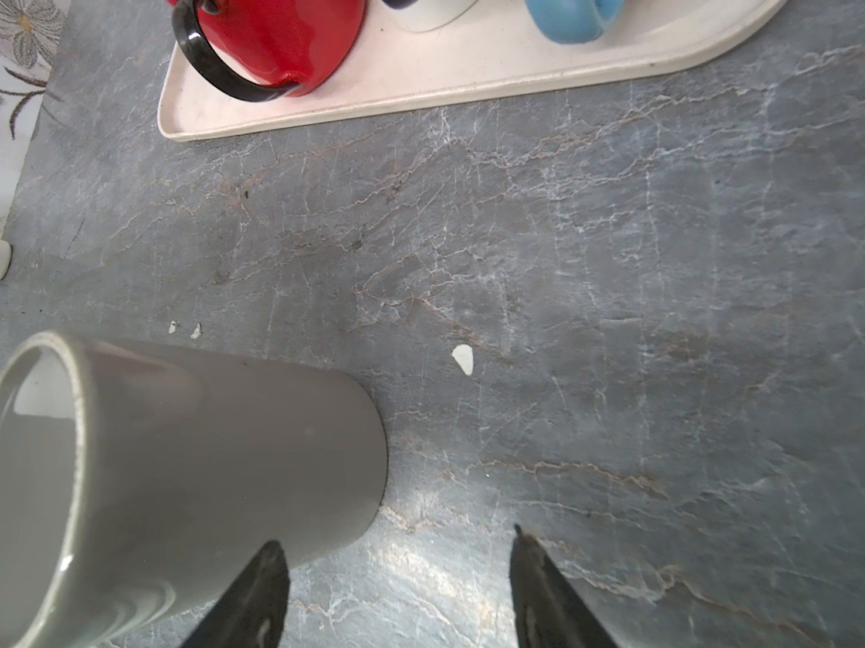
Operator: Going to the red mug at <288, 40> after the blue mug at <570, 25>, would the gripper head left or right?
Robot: left
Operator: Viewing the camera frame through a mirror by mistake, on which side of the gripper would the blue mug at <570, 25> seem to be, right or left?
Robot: left
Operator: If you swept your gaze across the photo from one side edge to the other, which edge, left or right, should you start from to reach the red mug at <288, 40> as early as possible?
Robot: left
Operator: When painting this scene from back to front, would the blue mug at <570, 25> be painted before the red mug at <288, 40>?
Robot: no
